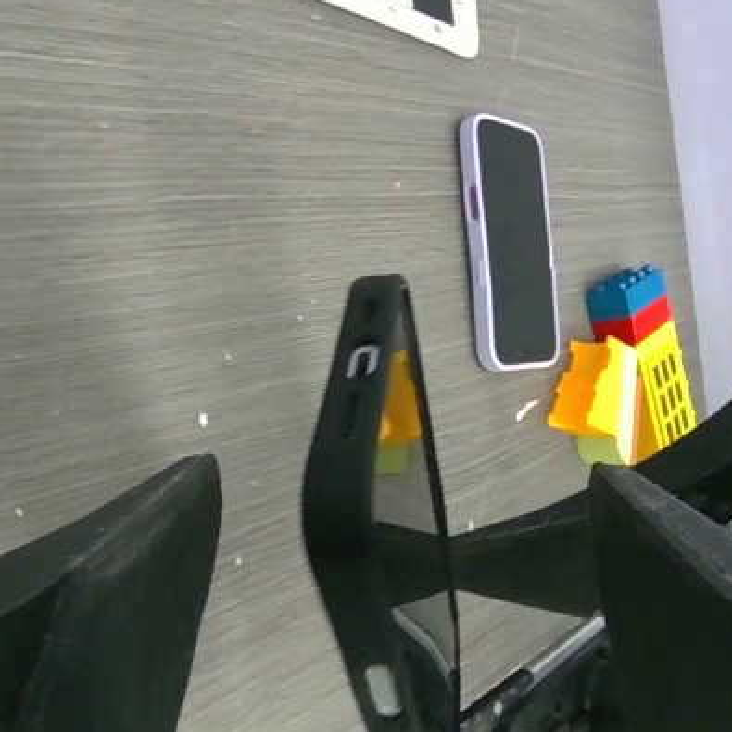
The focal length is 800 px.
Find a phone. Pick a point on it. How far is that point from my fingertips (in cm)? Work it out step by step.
Where the fingertips would meet: pixel (397, 481), depth ≈ 14.9 cm
Phone: pixel (510, 260), depth ≈ 48.3 cm
Ahead = object depth - fingertip depth = 48.3 - 14.9 = 33.4 cm
Right of the fingertips ≈ 6.1 cm
Down from the fingertips ≈ -9.2 cm
Total distance = sqrt(ahead^2 + right^2 + down^2) = sqrt(33.4^2 + 6.1^2 + (-9.2)^2) = 35.2 cm
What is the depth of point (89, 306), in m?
0.297
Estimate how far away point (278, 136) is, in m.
0.369
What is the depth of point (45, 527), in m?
0.281
